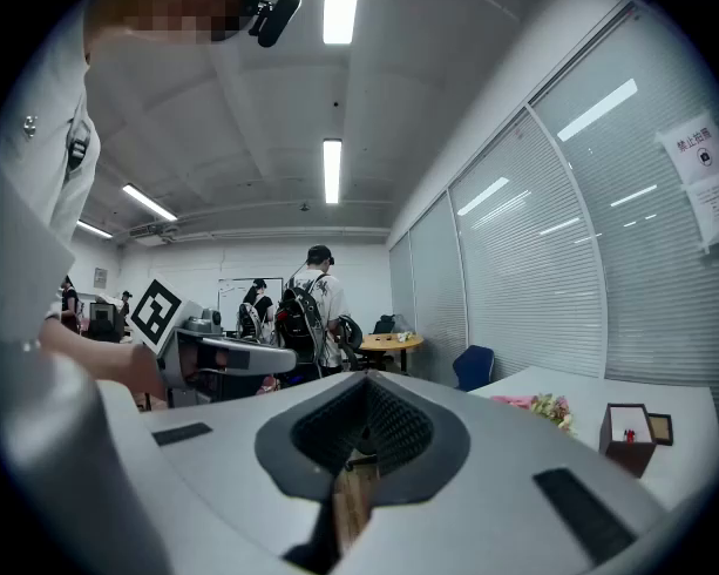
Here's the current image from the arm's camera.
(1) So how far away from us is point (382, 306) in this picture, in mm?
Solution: Maybe 3708 millimeters.
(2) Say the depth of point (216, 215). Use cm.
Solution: 353 centimeters, roughly.
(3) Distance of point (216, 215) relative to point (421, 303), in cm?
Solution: Estimated: 496 centimeters.
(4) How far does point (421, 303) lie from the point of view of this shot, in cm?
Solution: 241 centimeters from the camera.
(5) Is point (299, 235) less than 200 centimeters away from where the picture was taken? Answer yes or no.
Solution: no
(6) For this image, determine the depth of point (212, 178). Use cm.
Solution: I'd say 268 centimeters.
